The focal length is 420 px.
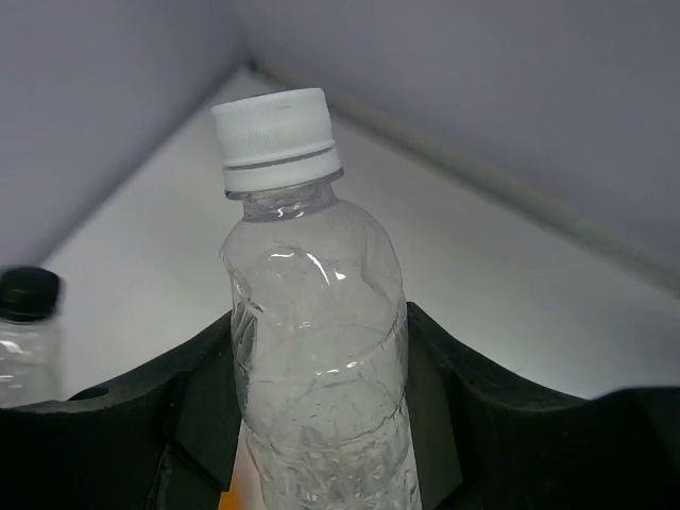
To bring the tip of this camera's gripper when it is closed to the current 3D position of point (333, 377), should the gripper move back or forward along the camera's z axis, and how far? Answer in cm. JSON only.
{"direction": "back", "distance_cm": 3.0}

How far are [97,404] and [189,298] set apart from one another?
54.5cm

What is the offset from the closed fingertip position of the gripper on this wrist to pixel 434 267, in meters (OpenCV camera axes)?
(0.125, -0.007, 0.400)

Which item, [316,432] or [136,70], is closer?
[316,432]

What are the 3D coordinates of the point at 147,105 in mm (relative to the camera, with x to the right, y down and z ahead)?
(-313, -244, 668)

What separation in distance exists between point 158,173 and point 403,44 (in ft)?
1.41

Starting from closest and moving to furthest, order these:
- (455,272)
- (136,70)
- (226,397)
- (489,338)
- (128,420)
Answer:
(128,420) < (226,397) < (489,338) < (455,272) < (136,70)

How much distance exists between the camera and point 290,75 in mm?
704

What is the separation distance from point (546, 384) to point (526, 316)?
8.1 cm

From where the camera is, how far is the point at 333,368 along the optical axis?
0.390 ft

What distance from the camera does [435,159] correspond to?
618 mm

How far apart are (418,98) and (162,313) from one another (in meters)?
0.45

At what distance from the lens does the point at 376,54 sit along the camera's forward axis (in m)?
0.54

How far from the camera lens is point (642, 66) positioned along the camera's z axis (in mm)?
349

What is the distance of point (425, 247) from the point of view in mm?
563

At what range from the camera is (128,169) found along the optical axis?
0.69 metres

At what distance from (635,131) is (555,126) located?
0.08 m

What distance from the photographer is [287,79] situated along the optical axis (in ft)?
2.36

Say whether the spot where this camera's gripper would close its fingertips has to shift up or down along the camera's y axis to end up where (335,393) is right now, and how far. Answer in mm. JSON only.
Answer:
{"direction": "down", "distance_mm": 19}

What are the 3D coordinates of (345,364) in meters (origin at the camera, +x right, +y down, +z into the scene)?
(0.001, 0.031, 0.121)

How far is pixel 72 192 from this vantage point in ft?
2.13

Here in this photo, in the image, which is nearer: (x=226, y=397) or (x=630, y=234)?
(x=226, y=397)

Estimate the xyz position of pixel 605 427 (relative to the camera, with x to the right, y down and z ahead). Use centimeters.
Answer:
(2.4, 1.6, 3.8)

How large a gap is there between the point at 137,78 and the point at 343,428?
0.68 metres

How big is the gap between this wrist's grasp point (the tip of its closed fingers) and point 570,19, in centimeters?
36.5

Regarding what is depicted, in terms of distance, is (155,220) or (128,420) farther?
(155,220)

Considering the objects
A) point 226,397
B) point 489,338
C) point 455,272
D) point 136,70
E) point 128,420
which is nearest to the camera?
point 128,420
